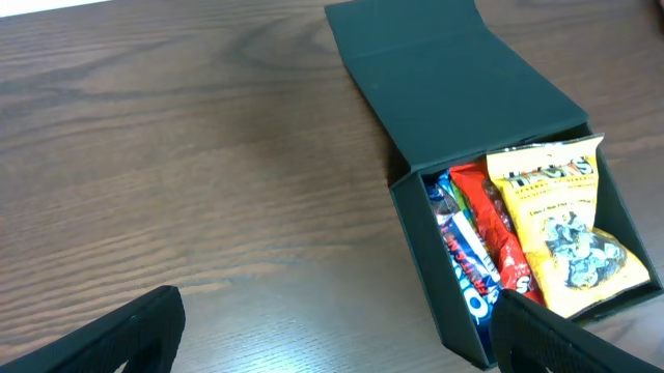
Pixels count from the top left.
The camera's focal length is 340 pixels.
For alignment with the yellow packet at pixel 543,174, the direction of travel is right.
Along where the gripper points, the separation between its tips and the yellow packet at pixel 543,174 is 230 mm.
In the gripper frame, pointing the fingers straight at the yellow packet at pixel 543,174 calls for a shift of 205 mm to the right and 62 mm down.
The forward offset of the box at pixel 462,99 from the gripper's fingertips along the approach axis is 289 mm.
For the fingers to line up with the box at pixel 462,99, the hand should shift 135 mm to the right.
